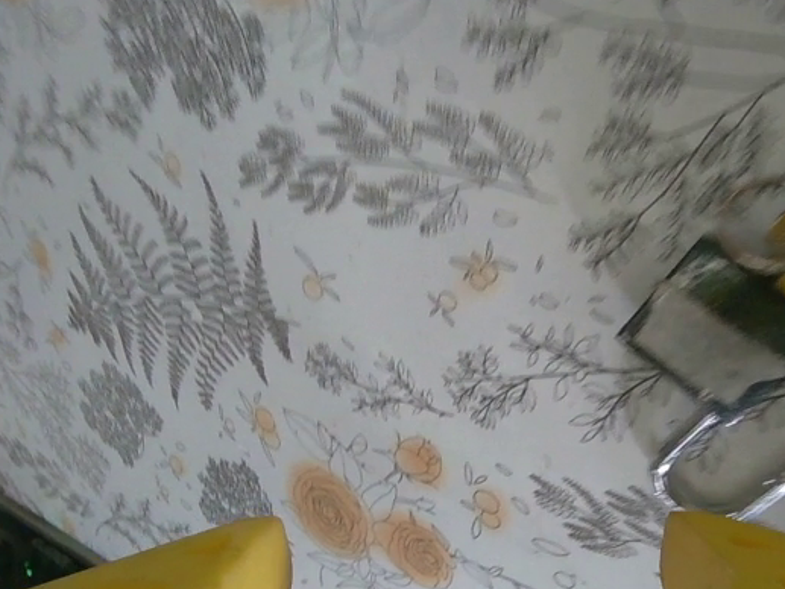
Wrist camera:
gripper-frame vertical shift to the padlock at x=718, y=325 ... up by 20 mm
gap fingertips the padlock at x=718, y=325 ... 65 mm
